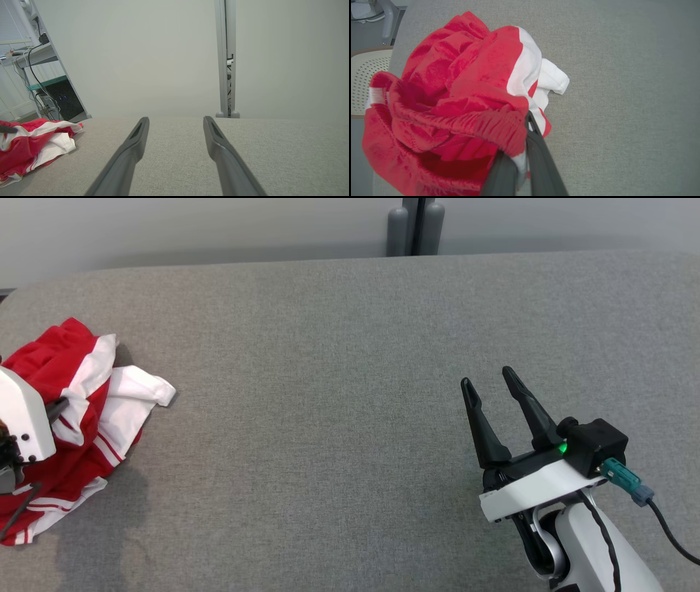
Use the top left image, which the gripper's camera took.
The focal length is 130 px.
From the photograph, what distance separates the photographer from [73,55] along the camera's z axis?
827 millimetres

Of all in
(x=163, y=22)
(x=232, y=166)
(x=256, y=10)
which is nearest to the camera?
(x=232, y=166)

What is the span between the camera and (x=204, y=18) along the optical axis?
51.6cm

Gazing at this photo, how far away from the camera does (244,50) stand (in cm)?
52.1

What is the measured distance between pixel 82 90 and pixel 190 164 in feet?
3.20

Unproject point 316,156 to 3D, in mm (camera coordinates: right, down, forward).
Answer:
(234, 98, 209)

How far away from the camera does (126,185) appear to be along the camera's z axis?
0.210 feet

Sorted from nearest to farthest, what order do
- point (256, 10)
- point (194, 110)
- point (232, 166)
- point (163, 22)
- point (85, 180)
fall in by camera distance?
1. point (232, 166)
2. point (85, 180)
3. point (256, 10)
4. point (163, 22)
5. point (194, 110)

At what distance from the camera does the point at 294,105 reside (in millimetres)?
534

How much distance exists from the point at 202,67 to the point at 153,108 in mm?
366

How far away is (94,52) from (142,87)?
34.8cm

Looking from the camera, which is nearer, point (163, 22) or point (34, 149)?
point (34, 149)

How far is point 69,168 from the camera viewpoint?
28.9 centimetres

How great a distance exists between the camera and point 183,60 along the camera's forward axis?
0.61 metres

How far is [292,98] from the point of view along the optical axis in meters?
0.53

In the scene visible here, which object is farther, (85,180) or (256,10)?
(256,10)

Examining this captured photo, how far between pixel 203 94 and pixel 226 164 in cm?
59.1

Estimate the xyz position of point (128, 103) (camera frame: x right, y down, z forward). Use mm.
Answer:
(-282, 40, 837)

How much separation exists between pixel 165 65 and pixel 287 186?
0.58 metres

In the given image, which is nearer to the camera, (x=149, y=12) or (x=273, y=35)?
(x=273, y=35)

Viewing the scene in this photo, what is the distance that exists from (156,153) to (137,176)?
0.189 ft

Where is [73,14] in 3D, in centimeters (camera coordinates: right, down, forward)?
(-53.4, -44.1, 69.9)

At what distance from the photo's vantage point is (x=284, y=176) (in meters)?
0.19
